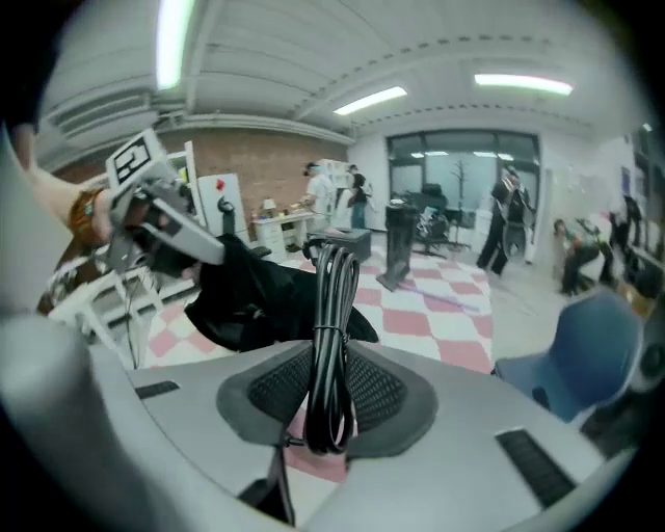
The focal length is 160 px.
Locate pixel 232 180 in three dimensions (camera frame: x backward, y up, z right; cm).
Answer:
(-189.6, 121.3, -142.0)

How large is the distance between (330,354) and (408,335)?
7.70 inches

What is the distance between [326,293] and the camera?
4.59 inches

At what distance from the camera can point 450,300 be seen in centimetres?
29.8

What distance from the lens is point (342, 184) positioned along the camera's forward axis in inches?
153.65

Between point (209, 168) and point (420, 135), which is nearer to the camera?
point (209, 168)

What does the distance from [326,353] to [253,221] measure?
316.0 cm

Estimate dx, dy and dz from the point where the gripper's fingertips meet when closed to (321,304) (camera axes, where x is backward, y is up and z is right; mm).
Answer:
(-8, 23, 0)

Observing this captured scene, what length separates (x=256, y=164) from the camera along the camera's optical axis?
260.1 centimetres

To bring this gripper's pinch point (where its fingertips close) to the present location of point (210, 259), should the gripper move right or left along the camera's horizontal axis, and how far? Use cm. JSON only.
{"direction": "left", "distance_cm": 12.1}

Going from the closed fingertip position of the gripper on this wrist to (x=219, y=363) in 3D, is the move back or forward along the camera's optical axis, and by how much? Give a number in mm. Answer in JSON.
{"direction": "back", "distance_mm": 47}

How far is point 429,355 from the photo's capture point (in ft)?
0.64

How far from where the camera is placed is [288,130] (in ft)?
8.50

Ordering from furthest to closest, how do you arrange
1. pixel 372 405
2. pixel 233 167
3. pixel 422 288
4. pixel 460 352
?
pixel 233 167
pixel 422 288
pixel 460 352
pixel 372 405

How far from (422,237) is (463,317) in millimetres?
2208

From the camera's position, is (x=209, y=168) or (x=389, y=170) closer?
(x=209, y=168)

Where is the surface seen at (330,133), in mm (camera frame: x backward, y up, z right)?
(-3078, 3082, 7)

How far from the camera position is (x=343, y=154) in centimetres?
400.5

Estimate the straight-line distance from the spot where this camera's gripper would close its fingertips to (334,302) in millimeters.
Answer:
27

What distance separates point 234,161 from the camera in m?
2.31

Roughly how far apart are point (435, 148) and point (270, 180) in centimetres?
372.3

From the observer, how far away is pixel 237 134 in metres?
2.17

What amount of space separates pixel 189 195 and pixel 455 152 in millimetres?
4868

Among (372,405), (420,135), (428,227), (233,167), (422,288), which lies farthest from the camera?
(420,135)

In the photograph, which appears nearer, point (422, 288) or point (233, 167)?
point (422, 288)

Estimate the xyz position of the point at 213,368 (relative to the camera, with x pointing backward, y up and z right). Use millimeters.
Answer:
(-54, -47, -53)

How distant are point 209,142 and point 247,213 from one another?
4.919 feet
